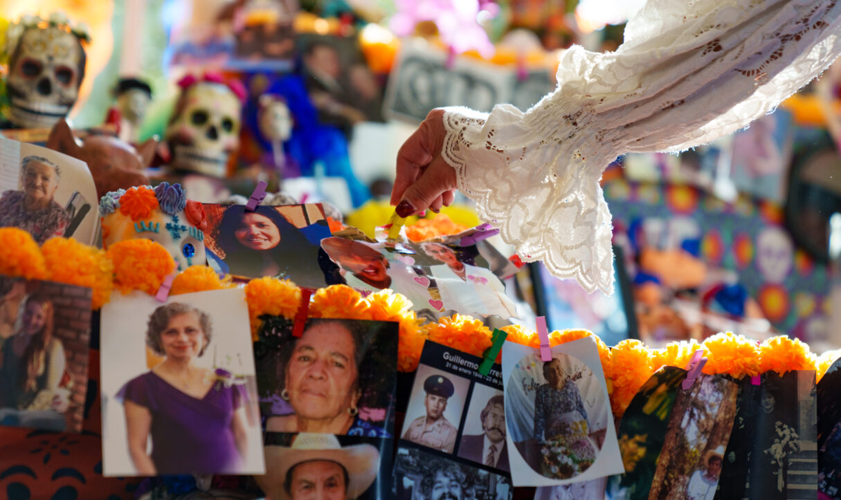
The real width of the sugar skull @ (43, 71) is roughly 10.1 centimeters.
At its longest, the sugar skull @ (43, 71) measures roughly 15.0 centimeters.
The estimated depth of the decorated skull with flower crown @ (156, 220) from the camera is 78.0 centimeters.
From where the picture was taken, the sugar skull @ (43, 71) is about 141.8 centimeters away.
